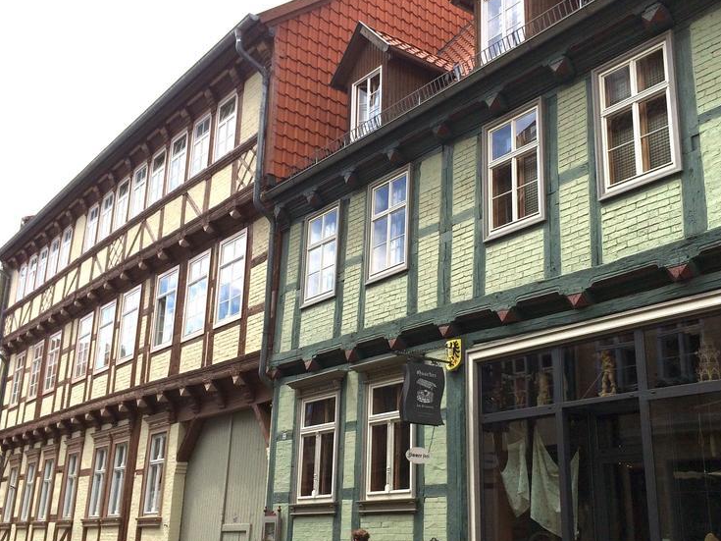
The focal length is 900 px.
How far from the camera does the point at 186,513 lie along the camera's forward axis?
17.4 m

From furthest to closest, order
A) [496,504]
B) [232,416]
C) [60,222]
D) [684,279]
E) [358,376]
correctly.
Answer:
[60,222] → [232,416] → [358,376] → [496,504] → [684,279]

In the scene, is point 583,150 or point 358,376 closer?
point 583,150

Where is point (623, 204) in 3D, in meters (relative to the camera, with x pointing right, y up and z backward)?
(2.85, 0.71, -9.69)

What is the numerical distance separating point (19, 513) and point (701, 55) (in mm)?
23517

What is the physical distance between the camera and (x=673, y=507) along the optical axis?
28.4ft

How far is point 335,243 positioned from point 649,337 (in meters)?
6.30

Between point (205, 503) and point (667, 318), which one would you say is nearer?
point (667, 318)

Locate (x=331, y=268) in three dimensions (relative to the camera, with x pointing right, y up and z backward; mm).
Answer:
(-467, 32, -14399)

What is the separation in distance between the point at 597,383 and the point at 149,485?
11.8 meters

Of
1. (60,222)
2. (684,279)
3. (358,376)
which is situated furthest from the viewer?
(60,222)

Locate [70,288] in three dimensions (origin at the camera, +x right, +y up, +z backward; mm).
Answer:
(-8011, -487, -25202)

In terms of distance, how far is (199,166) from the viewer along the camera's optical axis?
19.2 m

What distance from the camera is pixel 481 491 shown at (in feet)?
35.0

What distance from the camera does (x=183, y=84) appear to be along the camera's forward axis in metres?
19.4

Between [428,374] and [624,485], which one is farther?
[428,374]

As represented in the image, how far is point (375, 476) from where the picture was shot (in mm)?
12444

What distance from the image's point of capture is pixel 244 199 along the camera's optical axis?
658 inches

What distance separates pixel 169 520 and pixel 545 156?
10.8 metres

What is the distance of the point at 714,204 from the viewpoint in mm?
8718

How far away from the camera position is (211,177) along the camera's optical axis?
18.4 m

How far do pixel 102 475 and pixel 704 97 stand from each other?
1674 cm

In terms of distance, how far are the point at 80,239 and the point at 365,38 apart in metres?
13.0
